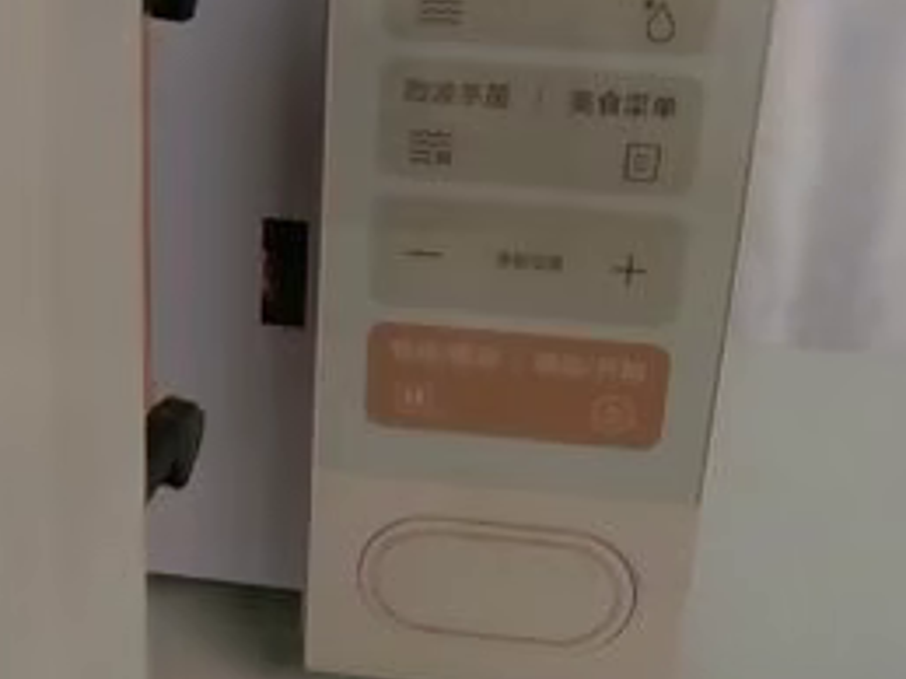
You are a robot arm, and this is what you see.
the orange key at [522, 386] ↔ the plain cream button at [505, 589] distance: 48 millimetres
